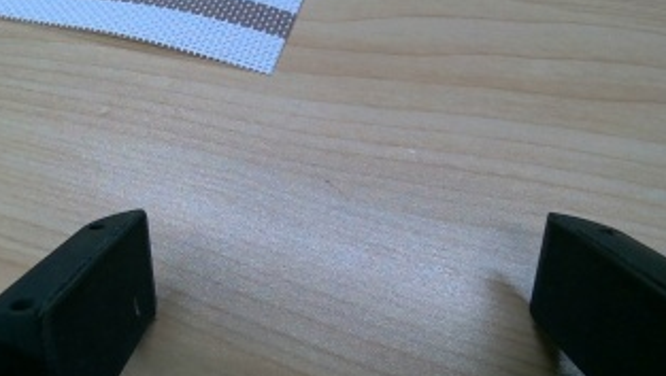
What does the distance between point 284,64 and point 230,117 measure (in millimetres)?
24

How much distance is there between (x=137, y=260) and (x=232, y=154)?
48 millimetres

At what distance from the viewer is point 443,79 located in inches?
5.42

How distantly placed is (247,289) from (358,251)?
0.088 ft

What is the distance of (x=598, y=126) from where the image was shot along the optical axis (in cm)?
13.2

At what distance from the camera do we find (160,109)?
0.413ft

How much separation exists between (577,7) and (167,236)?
14.7cm

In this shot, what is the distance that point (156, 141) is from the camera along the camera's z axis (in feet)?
0.40

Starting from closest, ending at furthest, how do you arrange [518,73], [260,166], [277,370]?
1. [277,370]
2. [260,166]
3. [518,73]

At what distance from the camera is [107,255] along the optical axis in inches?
2.68

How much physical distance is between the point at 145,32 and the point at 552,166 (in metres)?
0.12

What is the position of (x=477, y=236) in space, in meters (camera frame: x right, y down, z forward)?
(0.034, 0.012, 0.112)

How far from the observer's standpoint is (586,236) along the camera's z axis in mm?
78

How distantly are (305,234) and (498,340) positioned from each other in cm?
4.8

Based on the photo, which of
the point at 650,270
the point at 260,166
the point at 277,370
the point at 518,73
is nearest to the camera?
the point at 650,270

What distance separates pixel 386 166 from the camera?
12.1cm

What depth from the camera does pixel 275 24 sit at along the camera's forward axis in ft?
0.47

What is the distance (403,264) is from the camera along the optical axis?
0.11m

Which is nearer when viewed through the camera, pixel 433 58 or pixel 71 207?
pixel 71 207

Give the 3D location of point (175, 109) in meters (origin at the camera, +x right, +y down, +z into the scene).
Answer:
(-0.044, -0.022, 0.126)

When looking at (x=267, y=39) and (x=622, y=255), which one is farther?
(x=267, y=39)

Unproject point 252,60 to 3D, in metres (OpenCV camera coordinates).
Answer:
(-0.024, -0.037, 0.136)

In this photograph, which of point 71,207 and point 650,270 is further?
point 71,207
